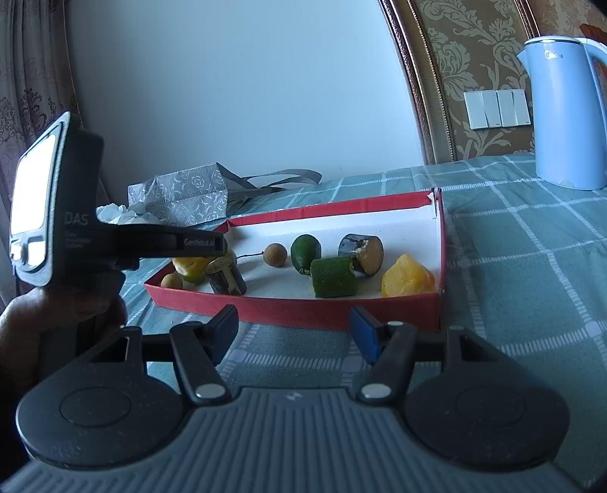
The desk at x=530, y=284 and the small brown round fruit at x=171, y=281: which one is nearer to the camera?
desk
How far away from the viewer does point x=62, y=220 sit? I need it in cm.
9.5
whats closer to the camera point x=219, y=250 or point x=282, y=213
point x=219, y=250
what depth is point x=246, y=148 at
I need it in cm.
81.2
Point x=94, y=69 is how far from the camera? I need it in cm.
82.3
